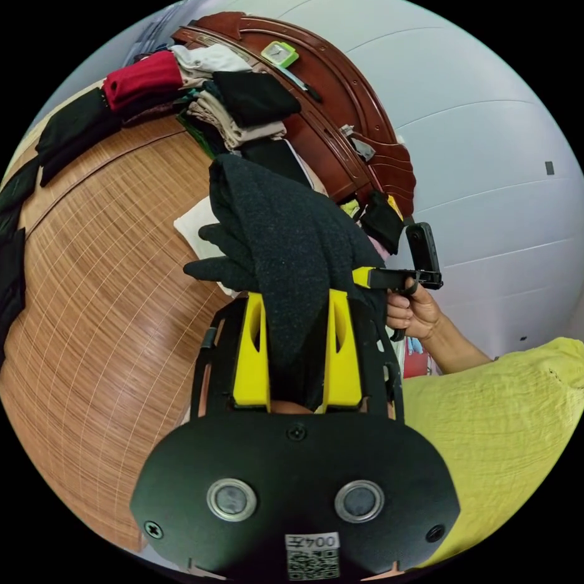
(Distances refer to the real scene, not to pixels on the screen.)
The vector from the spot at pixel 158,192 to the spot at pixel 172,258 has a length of 257 mm.
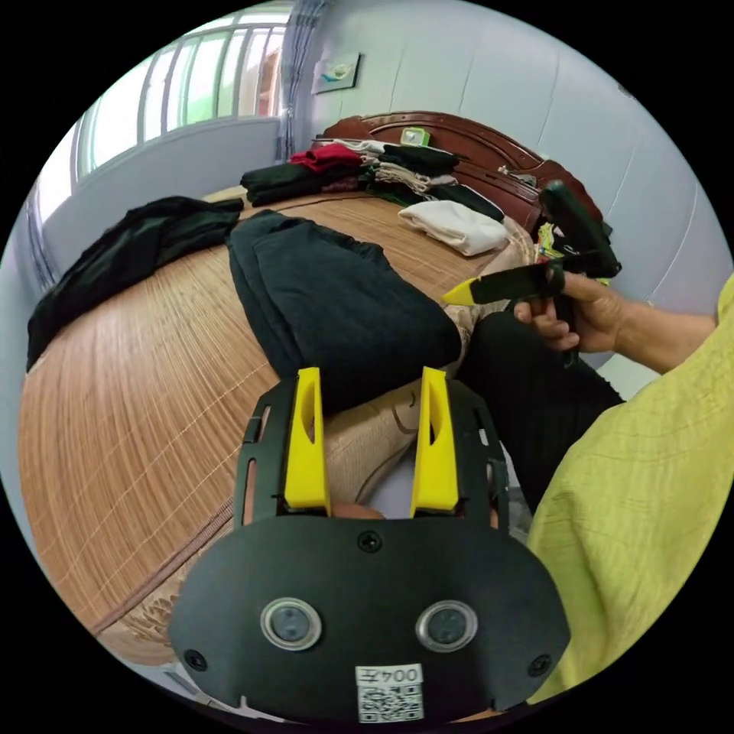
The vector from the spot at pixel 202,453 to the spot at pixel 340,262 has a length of 352 mm.
